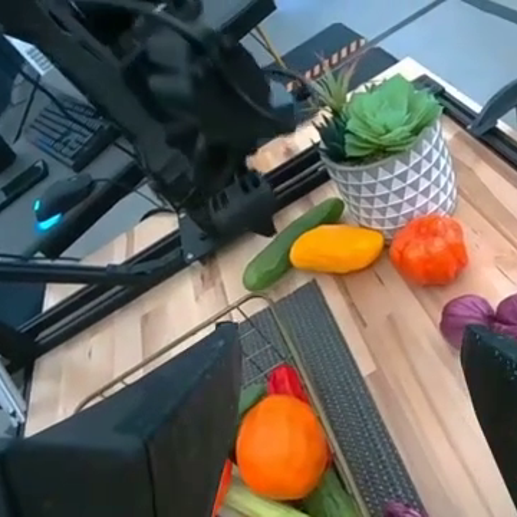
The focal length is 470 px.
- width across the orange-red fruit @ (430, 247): 7 cm
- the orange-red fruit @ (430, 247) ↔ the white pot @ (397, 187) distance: 7 cm
